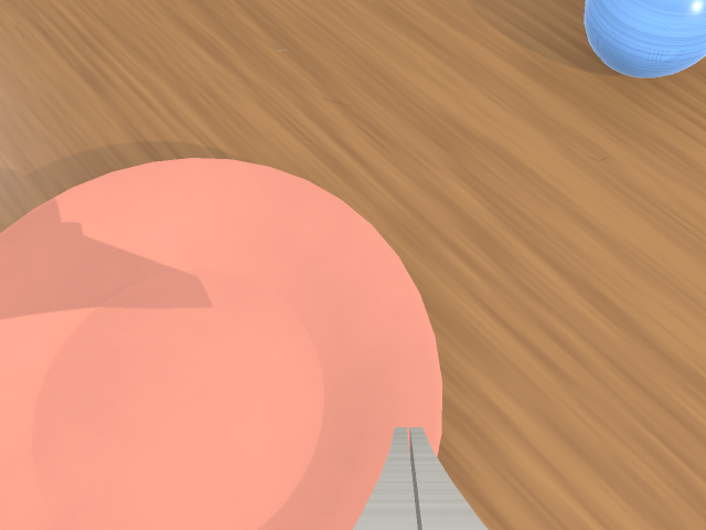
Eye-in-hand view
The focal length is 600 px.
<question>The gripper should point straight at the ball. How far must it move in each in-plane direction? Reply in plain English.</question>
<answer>3.8 inches right and 4.3 inches up in the gripper's own frame.</answer>
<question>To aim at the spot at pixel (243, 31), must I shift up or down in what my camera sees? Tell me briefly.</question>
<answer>Looks like up.</answer>
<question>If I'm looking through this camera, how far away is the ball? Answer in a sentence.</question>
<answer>The camera is 9.4 inches from the ball.</answer>
